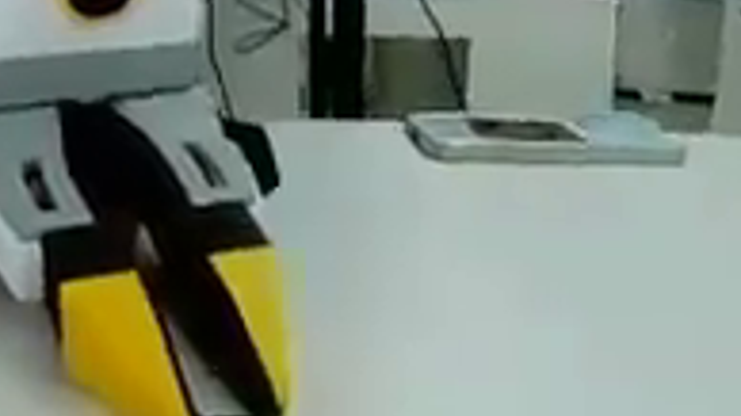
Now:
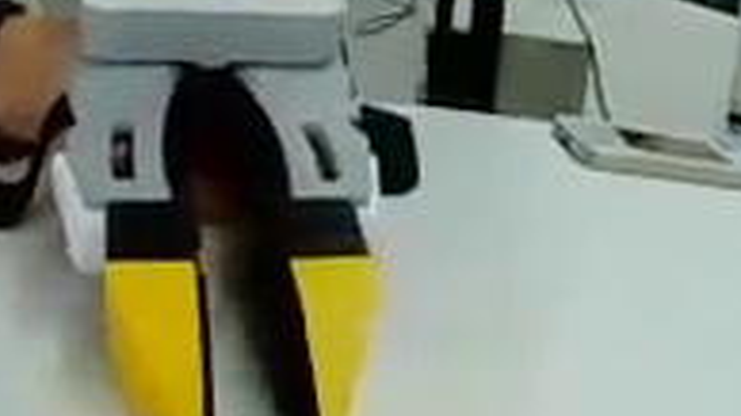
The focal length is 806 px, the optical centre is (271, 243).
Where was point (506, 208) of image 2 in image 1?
[373, 204]
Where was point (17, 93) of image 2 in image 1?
out of view
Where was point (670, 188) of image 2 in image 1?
[526, 172]
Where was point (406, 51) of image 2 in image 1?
[285, 62]
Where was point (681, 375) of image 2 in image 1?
[519, 340]
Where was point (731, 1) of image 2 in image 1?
out of view
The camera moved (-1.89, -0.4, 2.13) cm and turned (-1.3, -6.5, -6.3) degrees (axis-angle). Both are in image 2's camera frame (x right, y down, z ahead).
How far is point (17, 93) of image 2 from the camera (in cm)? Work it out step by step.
Same point in image 1: out of view, so can't triangulate
Depth ≈ 31.8 cm
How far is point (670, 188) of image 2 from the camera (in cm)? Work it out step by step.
Same point in image 1: (526, 172)
Lens distortion: too large to triangulate
Depth ≈ 37.9 cm
